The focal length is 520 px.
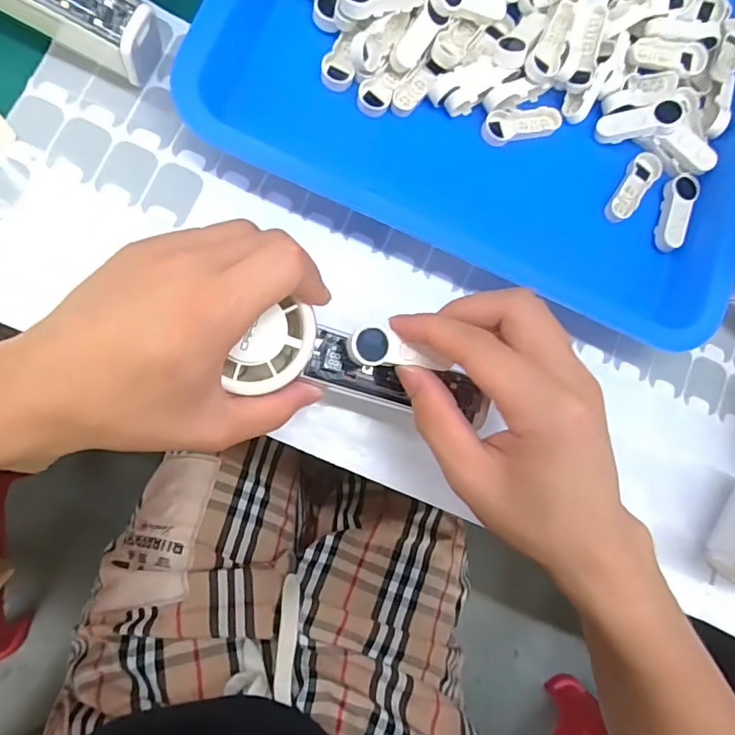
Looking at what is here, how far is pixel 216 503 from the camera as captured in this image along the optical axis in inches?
17.69

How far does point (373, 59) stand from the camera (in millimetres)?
305

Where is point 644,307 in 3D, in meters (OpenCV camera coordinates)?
(0.166, -0.036, 0.313)

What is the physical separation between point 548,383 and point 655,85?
272 mm

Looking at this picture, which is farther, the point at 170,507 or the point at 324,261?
the point at 170,507

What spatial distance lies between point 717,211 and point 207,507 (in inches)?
16.97

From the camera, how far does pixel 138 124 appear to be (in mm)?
288

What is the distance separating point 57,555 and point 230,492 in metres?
0.642

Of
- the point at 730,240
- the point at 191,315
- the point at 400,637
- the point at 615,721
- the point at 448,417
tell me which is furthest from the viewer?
the point at 400,637

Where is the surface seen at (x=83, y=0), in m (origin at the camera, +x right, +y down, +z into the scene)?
(-0.138, -0.179, 0.254)

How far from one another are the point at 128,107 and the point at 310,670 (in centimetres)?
40.3

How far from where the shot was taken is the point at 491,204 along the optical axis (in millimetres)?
320

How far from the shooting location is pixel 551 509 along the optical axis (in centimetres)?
20.4

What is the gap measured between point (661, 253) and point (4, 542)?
3.195ft

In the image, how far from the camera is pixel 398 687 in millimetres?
428

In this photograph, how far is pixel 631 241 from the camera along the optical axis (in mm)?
333

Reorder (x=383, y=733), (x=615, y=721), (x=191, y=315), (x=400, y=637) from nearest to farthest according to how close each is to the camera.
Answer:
(x=191, y=315) < (x=615, y=721) < (x=383, y=733) < (x=400, y=637)

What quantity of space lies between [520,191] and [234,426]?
0.738 ft

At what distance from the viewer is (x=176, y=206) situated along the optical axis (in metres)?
0.287

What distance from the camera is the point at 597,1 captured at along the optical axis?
32.1cm

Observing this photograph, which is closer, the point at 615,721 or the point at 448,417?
the point at 448,417

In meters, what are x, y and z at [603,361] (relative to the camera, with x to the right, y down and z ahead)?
(0.145, -0.003, 0.322)
